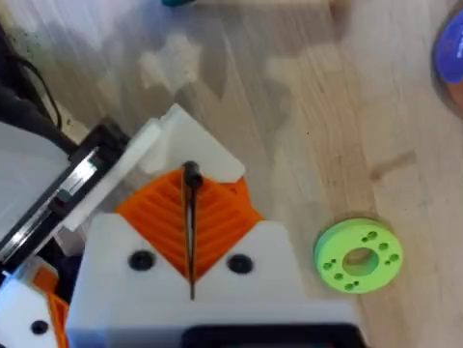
- What's the grasp width for the green disc @ [358, 249]?
- 0.086 metres
